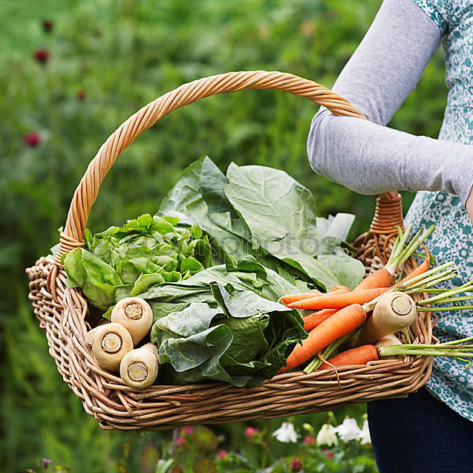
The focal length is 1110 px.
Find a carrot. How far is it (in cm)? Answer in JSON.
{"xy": [338, 299], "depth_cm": 137.7}
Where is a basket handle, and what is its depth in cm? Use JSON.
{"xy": [188, 97], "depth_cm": 140.1}
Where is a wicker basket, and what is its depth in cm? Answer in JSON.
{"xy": [210, 397], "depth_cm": 125.8}
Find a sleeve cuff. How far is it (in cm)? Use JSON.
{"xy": [471, 171], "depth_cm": 127.4}
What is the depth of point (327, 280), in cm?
146.3
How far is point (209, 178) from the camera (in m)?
1.560
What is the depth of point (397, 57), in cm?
139.5
